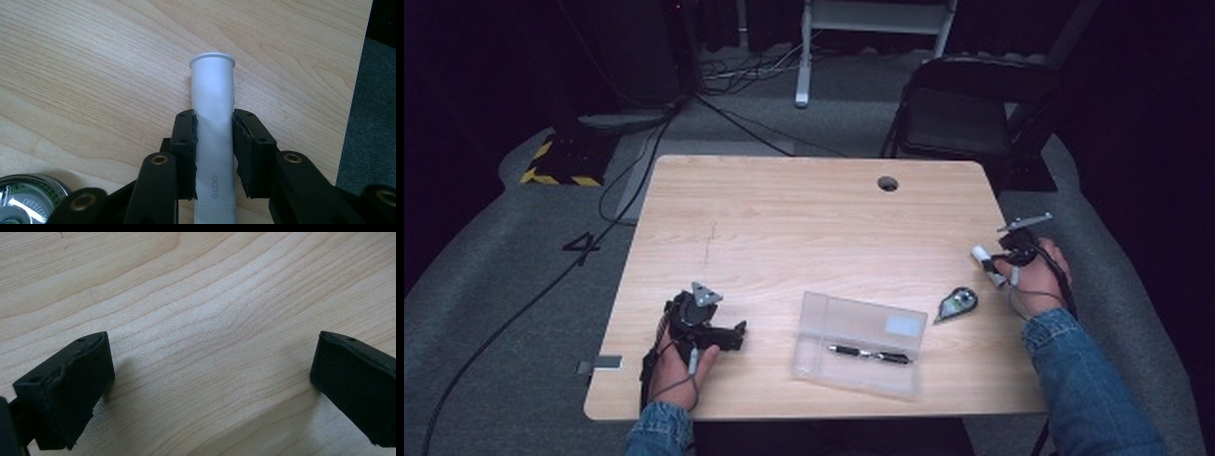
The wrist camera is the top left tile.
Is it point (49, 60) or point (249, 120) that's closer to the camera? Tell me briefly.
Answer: Should be point (249, 120).
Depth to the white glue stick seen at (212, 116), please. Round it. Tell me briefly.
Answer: Around 3 inches.
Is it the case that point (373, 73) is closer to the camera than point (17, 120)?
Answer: no
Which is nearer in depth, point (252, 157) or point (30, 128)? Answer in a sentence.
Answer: It's point (252, 157).
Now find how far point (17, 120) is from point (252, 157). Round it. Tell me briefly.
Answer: About 5 inches.
